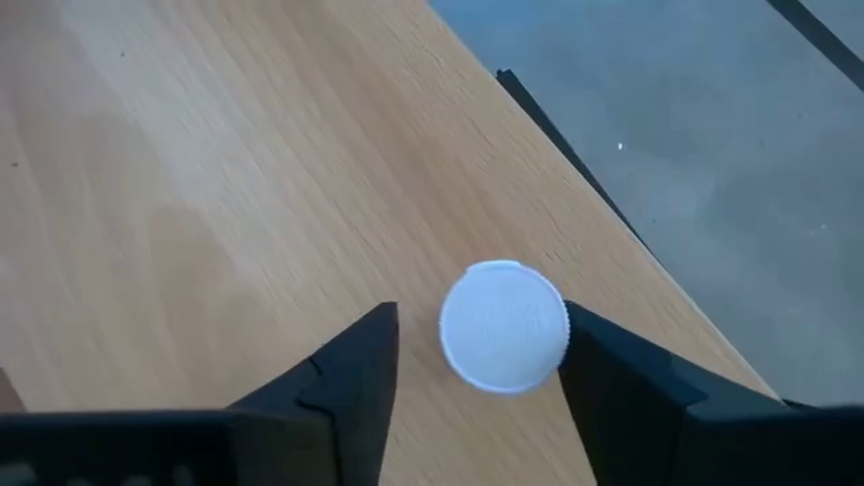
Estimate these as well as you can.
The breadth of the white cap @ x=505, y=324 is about 2.5 centimetres.
